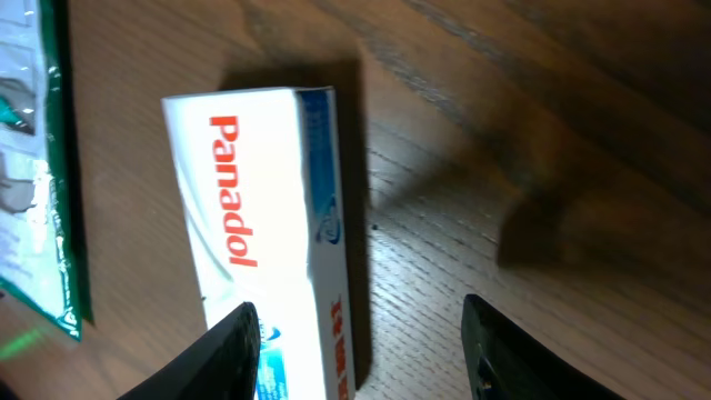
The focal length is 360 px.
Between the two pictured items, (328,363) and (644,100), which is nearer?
(644,100)

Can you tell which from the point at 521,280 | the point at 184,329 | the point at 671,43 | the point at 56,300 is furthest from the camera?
the point at 56,300

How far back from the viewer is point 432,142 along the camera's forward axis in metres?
0.106

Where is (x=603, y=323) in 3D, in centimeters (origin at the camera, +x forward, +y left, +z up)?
(10.1, -7.1, -3.5)

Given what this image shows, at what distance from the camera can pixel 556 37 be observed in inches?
3.40

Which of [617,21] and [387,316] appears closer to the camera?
[617,21]

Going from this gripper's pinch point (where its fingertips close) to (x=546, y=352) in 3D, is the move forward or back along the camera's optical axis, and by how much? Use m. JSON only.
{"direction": "back", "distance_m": 0.030}

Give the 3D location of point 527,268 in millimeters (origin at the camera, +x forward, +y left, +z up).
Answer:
(105, -51, -20)

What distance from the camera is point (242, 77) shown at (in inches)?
4.96

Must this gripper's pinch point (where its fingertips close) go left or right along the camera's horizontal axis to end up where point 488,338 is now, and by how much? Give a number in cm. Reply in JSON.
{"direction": "right", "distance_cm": 2.9}

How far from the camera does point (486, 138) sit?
0.099 m

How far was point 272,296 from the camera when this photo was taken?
11.5 centimetres

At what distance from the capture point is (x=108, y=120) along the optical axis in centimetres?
16.1

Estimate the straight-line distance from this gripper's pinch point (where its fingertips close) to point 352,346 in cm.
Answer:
5.1

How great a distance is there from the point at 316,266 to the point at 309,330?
0.073ft

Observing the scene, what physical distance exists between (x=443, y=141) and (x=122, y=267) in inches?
7.06

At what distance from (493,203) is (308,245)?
0.180 ft

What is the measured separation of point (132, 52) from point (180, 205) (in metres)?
0.064

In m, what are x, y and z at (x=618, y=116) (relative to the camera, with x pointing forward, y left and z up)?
(0.086, -0.064, 0.020)

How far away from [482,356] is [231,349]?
0.179ft

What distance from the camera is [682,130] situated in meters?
0.082

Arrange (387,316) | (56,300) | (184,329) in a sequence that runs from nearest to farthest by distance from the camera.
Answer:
(387,316) → (184,329) → (56,300)

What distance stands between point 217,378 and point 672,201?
110 mm

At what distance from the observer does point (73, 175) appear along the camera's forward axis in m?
0.183

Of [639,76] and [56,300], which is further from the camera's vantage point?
[56,300]

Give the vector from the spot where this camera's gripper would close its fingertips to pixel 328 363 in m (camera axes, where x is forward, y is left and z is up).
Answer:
(0.025, 0.008, -0.020)

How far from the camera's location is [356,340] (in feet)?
0.455
